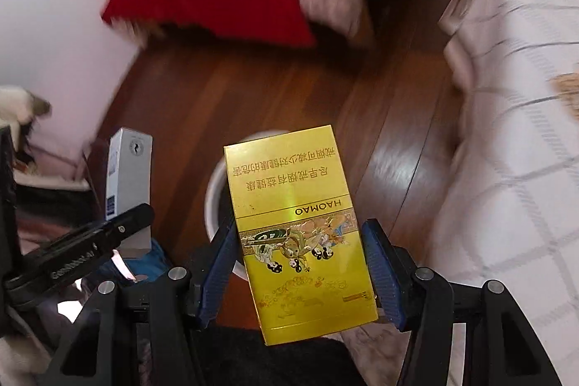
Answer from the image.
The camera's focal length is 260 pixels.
Can you tell me which is farther away, the flat yellow HAOMAO box located at (298, 228) or the bin located at (215, 191)? Answer: The bin
What does the flat yellow HAOMAO box located at (298, 228) measure across? Use meters. Answer: 0.055 metres
